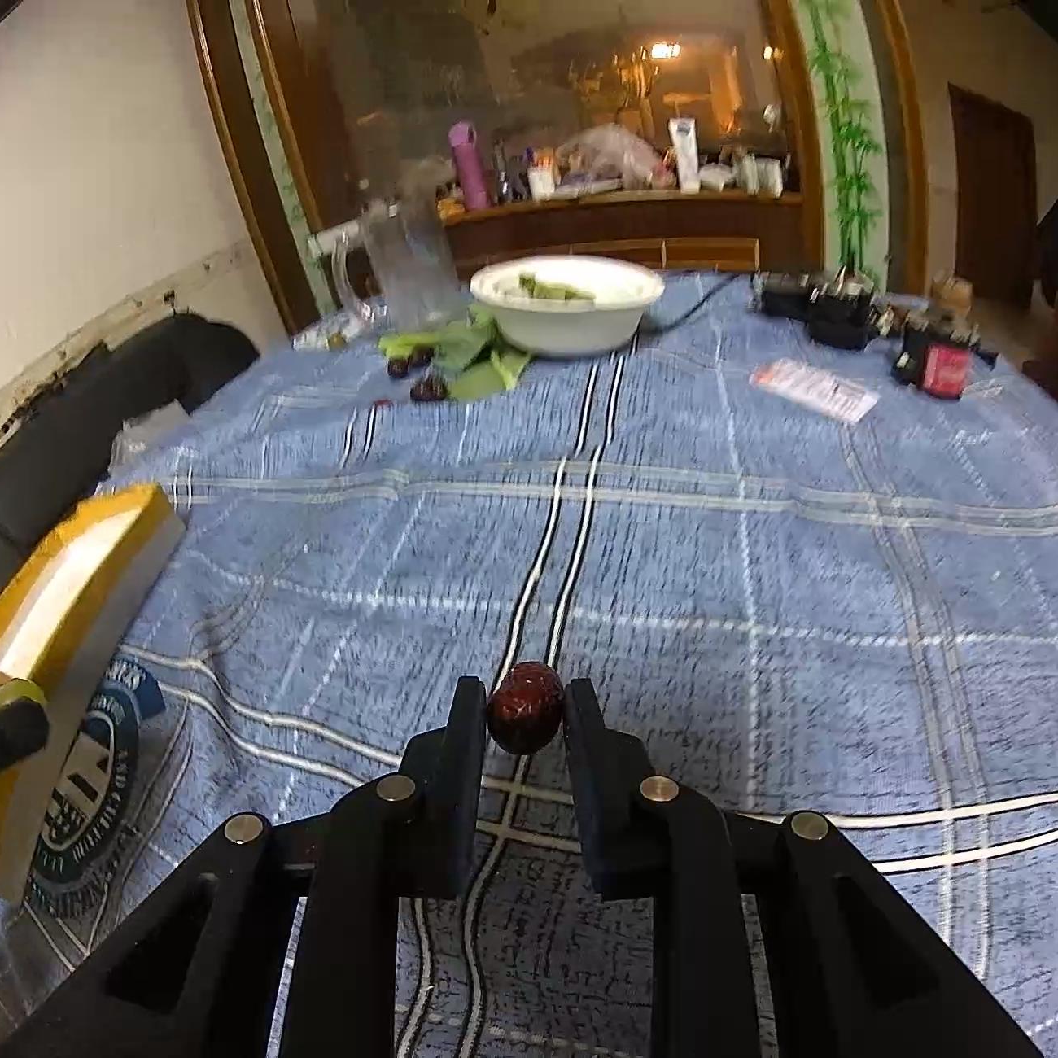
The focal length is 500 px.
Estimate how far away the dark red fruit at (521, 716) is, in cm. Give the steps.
Real size ≈ 2.3 cm
Opposite edges: (500, 748), (554, 669)
Apparent size = √((554 - 500)² + (748 - 669)²) = 96 px
Distance from the camera = focal length · real size / apparent size = 500 · 2.3 / 96 = 12.0 cm
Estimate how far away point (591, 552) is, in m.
0.209
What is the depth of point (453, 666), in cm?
18.1
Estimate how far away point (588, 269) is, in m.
0.384
